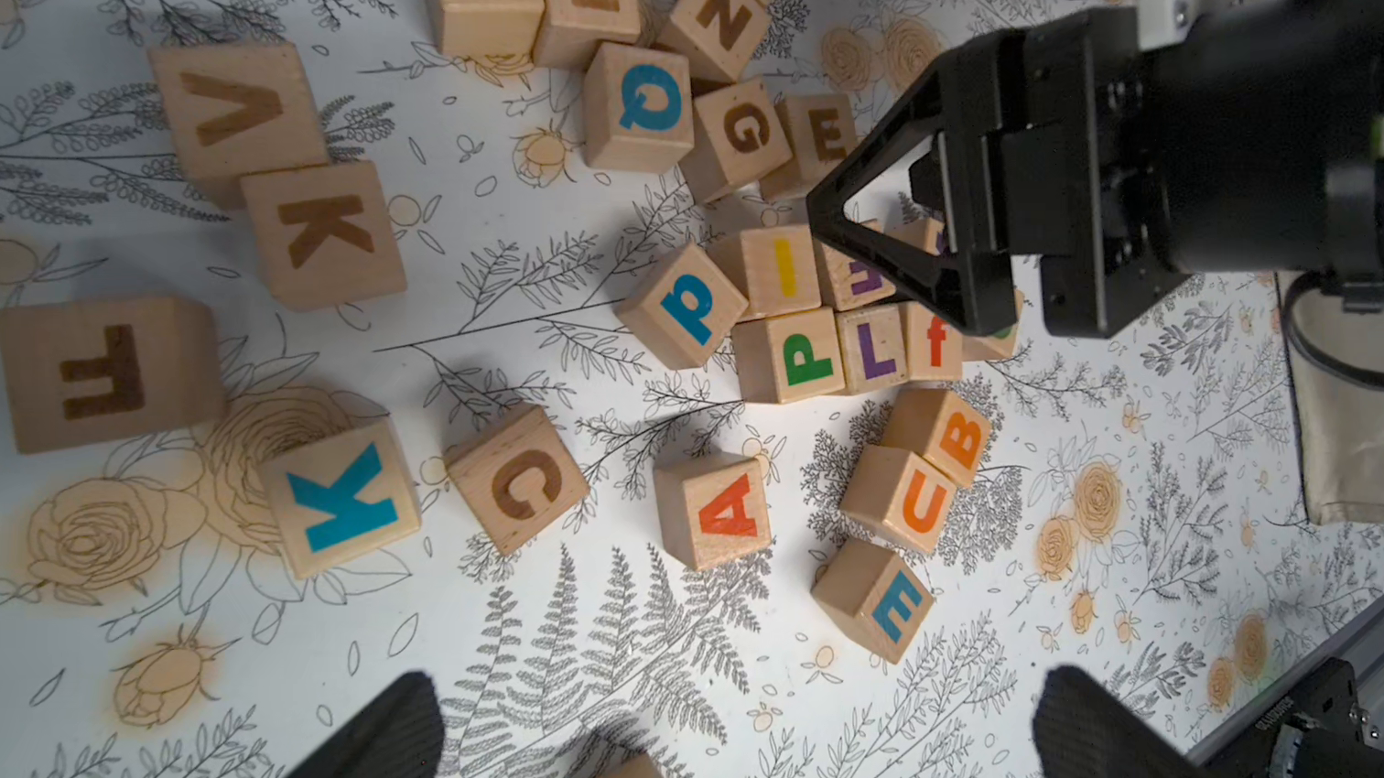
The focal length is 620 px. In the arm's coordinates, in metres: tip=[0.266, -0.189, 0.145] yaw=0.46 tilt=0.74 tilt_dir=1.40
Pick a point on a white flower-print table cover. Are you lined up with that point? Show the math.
White flower-print table cover: pixel (97, 667)
Spot straight below the gripper: (552, 544)
Error right in the image ≈ -0.113 m
Error up in the image ≈ -0.018 m
Image right, in the arm's axes = (cos(yaw), sin(yaw)) = (cos(0.46), sin(0.46)) = (0.896, 0.444)
Image up, in the arm's axes = (-sin(yaw), cos(yaw)) = (-0.444, 0.896)
Move = error right × image right + error up × image up = -0.113 × (0.896, 0.444) + (-0.018) × (-0.444, 0.896) = (-0.093, -0.066) m
Target = tip + move = (0.266, -0.189) + (-0.093, -0.066) = (0.173, -0.255) m
Distance to move = √((-0.093)² + (-0.066)²) = 0.114 m
Lined up (within 0.02 m)? 0.114 ≥ 0.02, so no
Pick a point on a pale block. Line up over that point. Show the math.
Pale block: pixel (323, 229)
Spot straight below the gripper: (552, 544)
Error right in the image ≈ -0.066 m
Error up in the image ≈ 0.085 m
Image right, in the arm's axes = (cos(yaw), sin(yaw)) = (cos(0.46), sin(0.46)) = (0.896, 0.444)
Image up, in the arm's axes = (-sin(yaw), cos(yaw)) = (-0.444, 0.896)
Move = error right × image right + error up × image up = -0.066 × (0.896, 0.444) + 0.085 × (-0.444, 0.896) = (-0.097, 0.047) m
Target = tip + move = (0.266, -0.189) + (-0.097, 0.047) = (0.169, -0.142) m
Distance to move = √((-0.097)² + 0.047²) = 0.108 m
Already lined up (within 0.02 m)? 0.108 ≥ 0.02, so no
